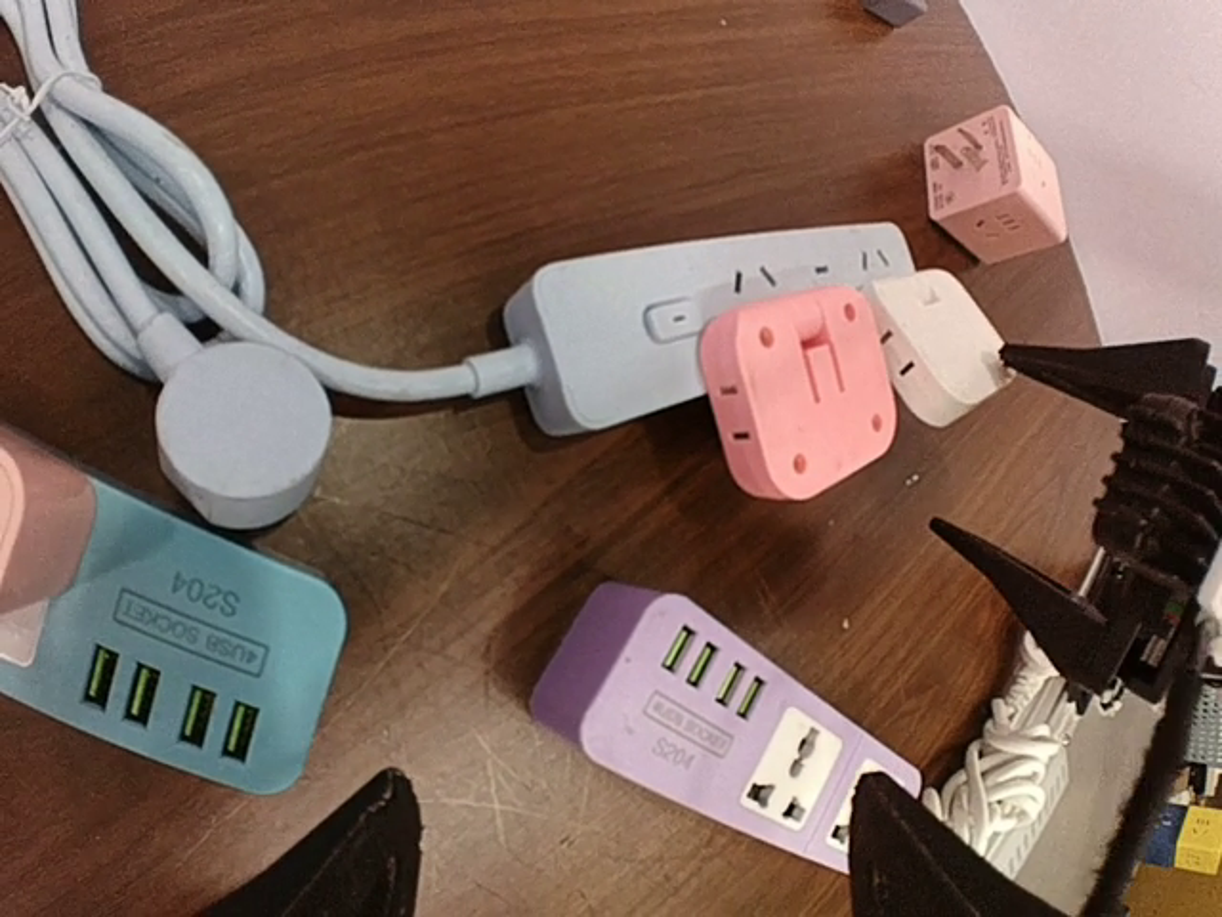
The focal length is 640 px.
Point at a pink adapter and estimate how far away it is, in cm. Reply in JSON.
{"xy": [795, 363], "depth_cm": 17.3}
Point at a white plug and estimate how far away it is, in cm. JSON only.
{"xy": [940, 342], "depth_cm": 20.1}
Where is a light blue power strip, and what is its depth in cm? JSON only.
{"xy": [188, 648], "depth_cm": 10.3}
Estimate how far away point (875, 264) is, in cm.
22.4
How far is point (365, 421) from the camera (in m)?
0.15
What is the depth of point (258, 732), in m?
0.11
